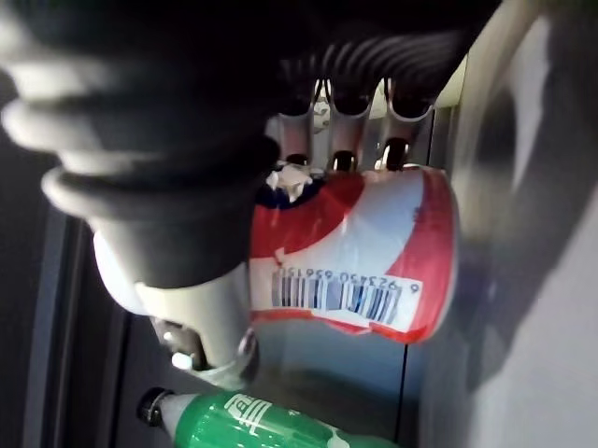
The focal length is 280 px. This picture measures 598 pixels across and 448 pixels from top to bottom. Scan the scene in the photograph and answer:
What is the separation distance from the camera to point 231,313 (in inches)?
3.04

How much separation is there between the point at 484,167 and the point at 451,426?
0.395 ft

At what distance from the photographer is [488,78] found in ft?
0.467

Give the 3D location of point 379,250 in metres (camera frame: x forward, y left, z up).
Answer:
(0.094, -0.029, -0.005)

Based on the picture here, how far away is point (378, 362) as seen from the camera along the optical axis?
9.90 inches

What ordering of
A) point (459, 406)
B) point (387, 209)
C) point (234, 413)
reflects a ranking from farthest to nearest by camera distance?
point (234, 413)
point (459, 406)
point (387, 209)

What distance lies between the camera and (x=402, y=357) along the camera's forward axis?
0.244 meters

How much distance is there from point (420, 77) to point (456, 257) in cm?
5.5

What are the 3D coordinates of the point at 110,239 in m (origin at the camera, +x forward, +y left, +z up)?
(0.060, 0.039, -0.001)

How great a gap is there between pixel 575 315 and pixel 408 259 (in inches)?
1.68

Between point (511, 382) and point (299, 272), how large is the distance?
67 mm

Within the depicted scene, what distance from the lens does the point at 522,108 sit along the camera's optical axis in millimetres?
91

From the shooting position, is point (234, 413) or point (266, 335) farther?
point (266, 335)

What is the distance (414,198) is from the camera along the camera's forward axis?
0.096 m

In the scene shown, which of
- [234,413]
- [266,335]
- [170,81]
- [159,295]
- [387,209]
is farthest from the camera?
[266,335]

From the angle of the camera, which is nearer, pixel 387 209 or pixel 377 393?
pixel 387 209

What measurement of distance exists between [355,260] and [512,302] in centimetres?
4.6

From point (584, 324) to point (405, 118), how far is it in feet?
0.294

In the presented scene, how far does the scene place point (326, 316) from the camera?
10.0 cm

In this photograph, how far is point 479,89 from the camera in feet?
0.514

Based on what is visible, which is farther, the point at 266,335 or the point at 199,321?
the point at 266,335

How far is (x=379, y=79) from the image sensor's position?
7.6 cm

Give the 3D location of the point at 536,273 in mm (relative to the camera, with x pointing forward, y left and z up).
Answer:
(70, -61, -10)
